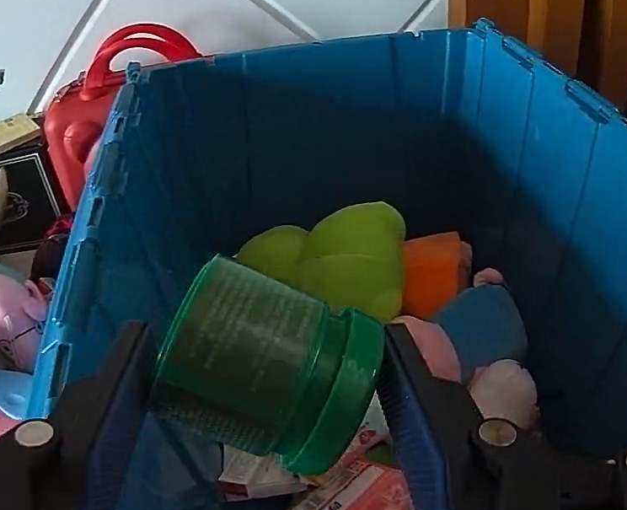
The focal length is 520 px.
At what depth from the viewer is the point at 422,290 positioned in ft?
1.79

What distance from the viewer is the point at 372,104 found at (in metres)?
0.57

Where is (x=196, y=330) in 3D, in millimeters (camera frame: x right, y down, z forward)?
(-24, 16, 106)

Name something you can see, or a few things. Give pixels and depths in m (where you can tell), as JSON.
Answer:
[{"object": "pink plush", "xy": [5, 306], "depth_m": 0.504}, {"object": "red case", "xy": [93, 112]}, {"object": "green plush toy", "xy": [338, 243], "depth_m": 0.491}, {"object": "green jar", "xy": [262, 365], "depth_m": 0.106}]

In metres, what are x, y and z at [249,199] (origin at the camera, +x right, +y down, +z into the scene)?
(-0.076, -0.066, 0.616)

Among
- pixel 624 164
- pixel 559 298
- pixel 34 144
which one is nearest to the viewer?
pixel 624 164

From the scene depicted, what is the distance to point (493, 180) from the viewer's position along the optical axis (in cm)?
55.2

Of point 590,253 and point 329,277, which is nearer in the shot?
point 590,253

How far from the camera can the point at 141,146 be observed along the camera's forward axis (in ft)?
1.33

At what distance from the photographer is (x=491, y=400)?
42.6 centimetres

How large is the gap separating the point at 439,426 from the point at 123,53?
723 mm

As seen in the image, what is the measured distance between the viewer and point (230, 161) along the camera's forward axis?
0.58m

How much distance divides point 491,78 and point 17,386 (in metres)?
0.61

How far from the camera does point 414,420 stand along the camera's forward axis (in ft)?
0.31

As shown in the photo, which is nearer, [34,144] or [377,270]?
[377,270]

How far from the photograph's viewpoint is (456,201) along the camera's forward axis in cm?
64.0

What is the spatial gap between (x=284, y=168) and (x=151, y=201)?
8.93 inches
